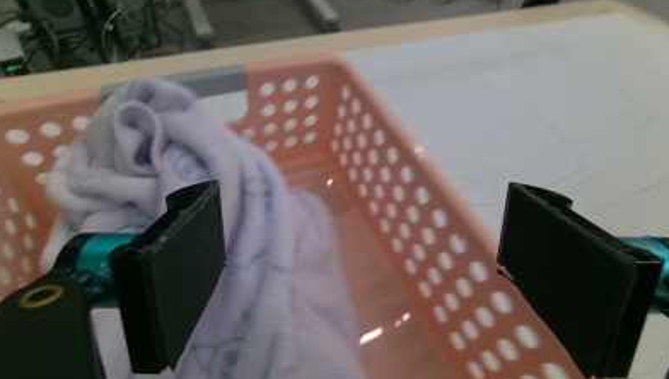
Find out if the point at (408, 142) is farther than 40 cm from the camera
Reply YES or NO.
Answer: NO
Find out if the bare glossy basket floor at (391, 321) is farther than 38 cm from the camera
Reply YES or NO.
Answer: NO
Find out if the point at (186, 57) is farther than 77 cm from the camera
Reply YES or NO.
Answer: NO
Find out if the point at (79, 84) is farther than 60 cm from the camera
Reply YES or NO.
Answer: NO
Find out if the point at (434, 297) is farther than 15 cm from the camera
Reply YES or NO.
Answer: YES
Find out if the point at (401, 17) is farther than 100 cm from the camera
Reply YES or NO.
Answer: YES
